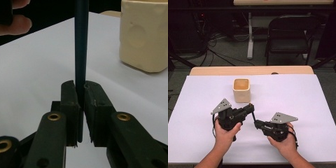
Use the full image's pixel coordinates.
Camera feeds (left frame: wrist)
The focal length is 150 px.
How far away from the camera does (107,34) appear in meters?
0.410

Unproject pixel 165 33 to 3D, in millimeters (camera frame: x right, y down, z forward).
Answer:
(106, -67, 212)

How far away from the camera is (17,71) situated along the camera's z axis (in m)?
0.317

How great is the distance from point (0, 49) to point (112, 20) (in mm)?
355

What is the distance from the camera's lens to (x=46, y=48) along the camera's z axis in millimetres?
387

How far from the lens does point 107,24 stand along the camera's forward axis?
0.470 metres

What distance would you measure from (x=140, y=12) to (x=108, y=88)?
0.379 ft

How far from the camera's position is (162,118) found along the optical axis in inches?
7.75

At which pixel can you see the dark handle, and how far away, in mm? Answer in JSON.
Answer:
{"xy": [80, 45], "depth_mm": 82}

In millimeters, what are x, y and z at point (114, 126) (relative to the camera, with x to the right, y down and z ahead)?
(13, 19, 69)

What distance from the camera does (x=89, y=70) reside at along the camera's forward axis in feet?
0.959

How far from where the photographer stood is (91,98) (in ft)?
0.272

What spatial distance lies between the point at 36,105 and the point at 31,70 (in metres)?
0.110

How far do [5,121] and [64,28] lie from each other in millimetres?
367

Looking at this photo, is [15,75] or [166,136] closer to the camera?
[166,136]

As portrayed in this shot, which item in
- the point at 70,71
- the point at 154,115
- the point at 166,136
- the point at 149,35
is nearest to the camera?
the point at 166,136

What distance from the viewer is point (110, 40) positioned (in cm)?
38.1

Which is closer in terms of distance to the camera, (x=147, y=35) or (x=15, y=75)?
(x=147, y=35)
